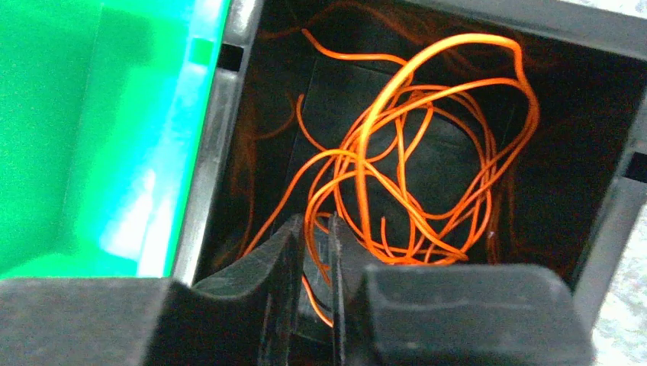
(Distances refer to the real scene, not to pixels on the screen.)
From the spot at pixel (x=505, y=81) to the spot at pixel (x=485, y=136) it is 4.8 cm.
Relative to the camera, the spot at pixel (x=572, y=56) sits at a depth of 8.8 cm.
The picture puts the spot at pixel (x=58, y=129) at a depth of 17.1 cm.
